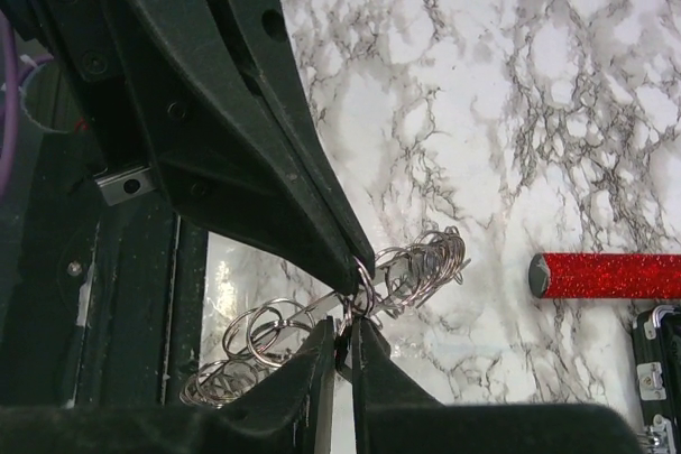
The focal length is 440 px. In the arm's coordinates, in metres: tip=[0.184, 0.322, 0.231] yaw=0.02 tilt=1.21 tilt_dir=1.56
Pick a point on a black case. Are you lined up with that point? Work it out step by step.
Black case: pixel (664, 445)
Spot straight below the gripper: (333, 385)
Gap right in the picture ≈ 0.018 m
Gap up in the picture ≈ -0.032 m
Picture right, in the arm's axes = (cos(yaw), sin(yaw)) = (cos(0.02), sin(0.02)) = (1.000, 0.020)
Picture up, in the arm's axes = (-sin(yaw), cos(yaw)) = (-0.020, 1.000)
Move = gap right × picture right + gap up × picture up = 0.018 × (1.000, 0.020) + (-0.032) × (-0.020, 1.000) = (0.019, -0.032) m
New position = tip + move = (0.184, 0.322) + (0.019, -0.032) = (0.203, 0.290) m
Distance to move = √(0.019² + (-0.032)²) = 0.037 m
Lined up (within 0.02 m)? 0.037 ≥ 0.02, so no
